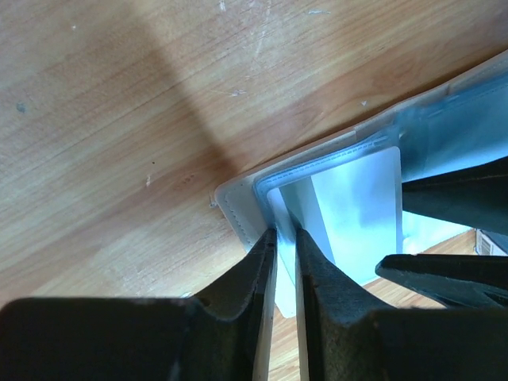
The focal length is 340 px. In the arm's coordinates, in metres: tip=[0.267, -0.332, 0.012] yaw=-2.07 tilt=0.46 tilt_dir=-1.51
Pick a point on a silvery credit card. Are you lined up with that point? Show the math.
Silvery credit card: pixel (359, 205)
Going straight down, the gripper lands at: (280, 226)
Error right in the picture ~ 0.033 m
Error up in the picture ~ 0.011 m
Picture right, in the arm's axes = (cos(yaw), sin(yaw)) = (cos(-2.07), sin(-2.07)) = (-0.479, -0.878)
Picture up, in the arm's axes = (-sin(yaw), cos(yaw)) = (0.878, -0.479)
Move = error right * picture right + error up * picture up = 0.033 * (-0.479, -0.878) + 0.011 * (0.878, -0.479) = (-0.006, -0.034) m
Goal = tip + move = (0.267, -0.332) + (-0.006, -0.034) = (0.261, -0.366) m
Distance to move = sqrt((-0.006)**2 + (-0.034)**2) = 0.035 m
Lined up (within 0.02 m)? 0.035 >= 0.02, so no
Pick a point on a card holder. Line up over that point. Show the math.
Card holder: pixel (234, 202)
Going straight down, the gripper lands at: (280, 226)
Error right in the picture ~ -0.020 m
Error up in the picture ~ 0.021 m
Picture right, in the arm's axes = (cos(yaw), sin(yaw)) = (cos(-2.07), sin(-2.07)) = (-0.479, -0.878)
Picture up, in the arm's axes = (-sin(yaw), cos(yaw)) = (0.878, -0.479)
Move = error right * picture right + error up * picture up = -0.020 * (-0.479, -0.878) + 0.021 * (0.878, -0.479) = (0.028, 0.008) m
Goal = tip + move = (0.267, -0.332) + (0.028, 0.008) = (0.295, -0.324) m
Distance to move = sqrt(0.028**2 + 0.008**2) = 0.029 m
Lined up already (within 0.02 m)? 0.029 >= 0.02, so no
